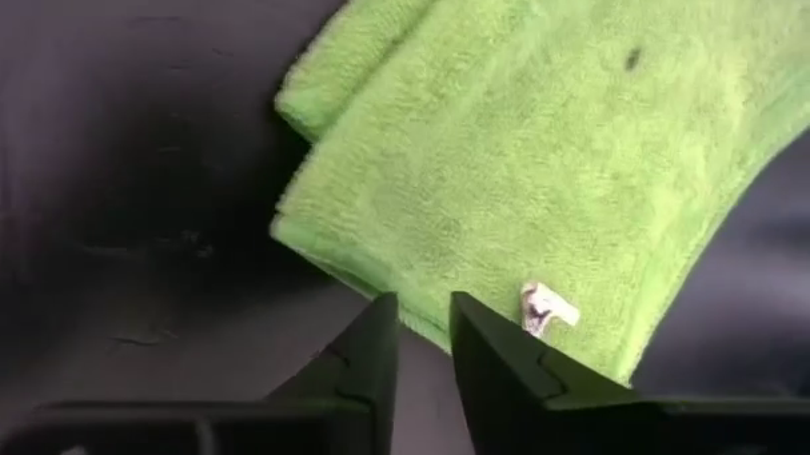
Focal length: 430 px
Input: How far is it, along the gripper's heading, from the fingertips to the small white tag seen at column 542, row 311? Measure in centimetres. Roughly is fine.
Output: 3
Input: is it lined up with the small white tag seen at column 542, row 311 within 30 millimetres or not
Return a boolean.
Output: False
